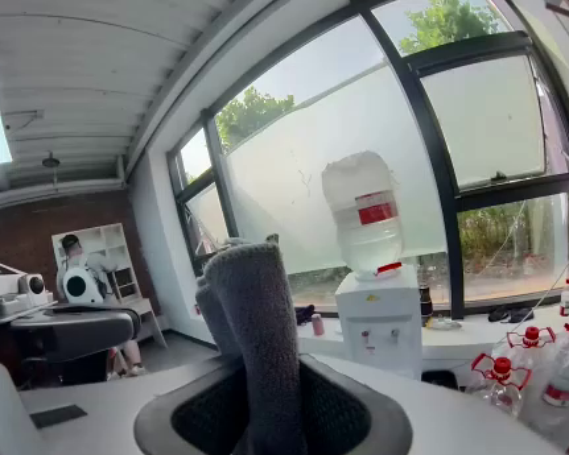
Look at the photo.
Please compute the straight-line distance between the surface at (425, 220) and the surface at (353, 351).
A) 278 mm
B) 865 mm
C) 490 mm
B)
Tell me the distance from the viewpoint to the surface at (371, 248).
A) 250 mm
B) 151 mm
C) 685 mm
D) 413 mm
C)
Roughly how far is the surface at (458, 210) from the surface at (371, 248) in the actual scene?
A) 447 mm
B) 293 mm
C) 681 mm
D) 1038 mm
C)
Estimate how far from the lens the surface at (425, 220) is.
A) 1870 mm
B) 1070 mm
B)
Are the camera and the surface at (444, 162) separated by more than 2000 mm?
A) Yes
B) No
B)
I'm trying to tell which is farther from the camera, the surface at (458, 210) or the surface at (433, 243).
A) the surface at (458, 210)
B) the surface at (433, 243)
B)
